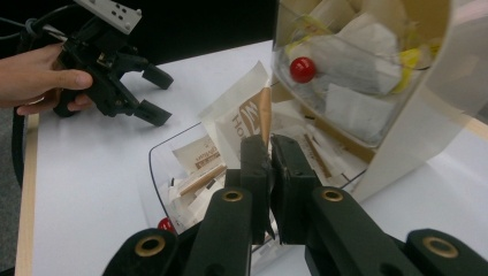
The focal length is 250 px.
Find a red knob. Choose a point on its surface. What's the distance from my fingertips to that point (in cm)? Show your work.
Where the fingertips would meet: at (263, 152), depth ~ 11.2 cm
Red knob: at (302, 69), depth ~ 16.0 cm
Forward = object depth - fingertip depth = 16.0 - 11.2 = 4.8 cm
Right of the fingertips ~ 2.9 cm
Down from the fingertips ~ -5.0 cm
Total distance = sqrt(forward**2 + right**2 + down**2) = sqrt(4.8**2 + 2.9**2 + (-5.0)**2) = 7.5 cm
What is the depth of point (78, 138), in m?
0.300
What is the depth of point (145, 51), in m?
0.423
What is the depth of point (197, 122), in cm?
32.7
